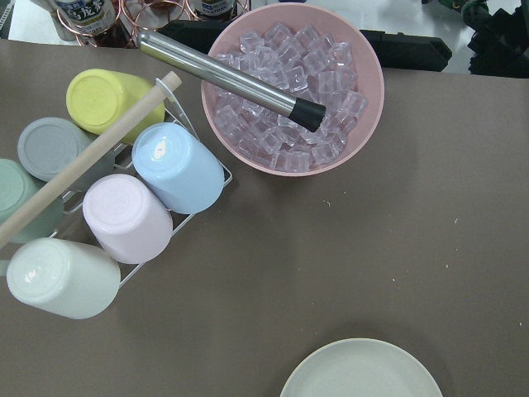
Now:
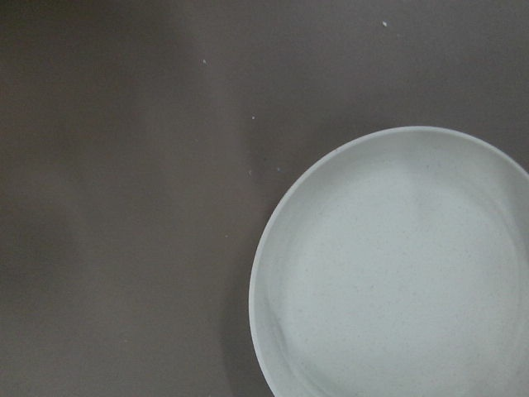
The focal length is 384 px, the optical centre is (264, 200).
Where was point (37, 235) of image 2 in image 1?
[196, 321]
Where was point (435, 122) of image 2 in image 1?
[404, 339]
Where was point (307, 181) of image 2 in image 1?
[326, 348]
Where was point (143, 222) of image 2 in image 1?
[243, 334]
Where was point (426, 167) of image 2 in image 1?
[390, 362]
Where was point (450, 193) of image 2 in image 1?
[400, 380]
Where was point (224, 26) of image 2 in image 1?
[314, 256]
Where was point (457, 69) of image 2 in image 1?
[425, 315]
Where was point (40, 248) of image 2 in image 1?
[195, 328]
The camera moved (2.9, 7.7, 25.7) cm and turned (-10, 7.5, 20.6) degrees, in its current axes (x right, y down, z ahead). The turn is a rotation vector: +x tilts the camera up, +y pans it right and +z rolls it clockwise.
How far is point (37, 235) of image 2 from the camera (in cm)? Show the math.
In image 1: (196, 321)
Lens distortion: small
Without the rotation = (196, 321) rotated by (10, -7.5, -20.6) degrees = (183, 278)
Disparity in x = 183 - 37 = 146 px
Pixels from centre = 183 - 264 = -81 px
Depth = (focal length × move right - pixels from centre × move ahead) / disparity = (384 × 2.9 - (-81) × 25.7) / 146 = (1113.6 - (-2081.7)) / 146 = 3195.3 / 146 = 21.9 cm
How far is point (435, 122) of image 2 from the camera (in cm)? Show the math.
In image 1: (404, 339)
Lens distortion: small
Without the rotation = (404, 339) rotated by (10, -7.5, -20.6) degrees = (371, 220)
Disparity in y = 220 - 122 = 98 px
Pixels from centre = 220 - 200 = 20 px
Depth = (focal length × move down - pixels from centre × move ahead) / disparity = (384 × 7.7 - 20 × 25.7) / 98 = (2956.8 - 514) / 98 = 2442.8 / 98 = 24.9 cm
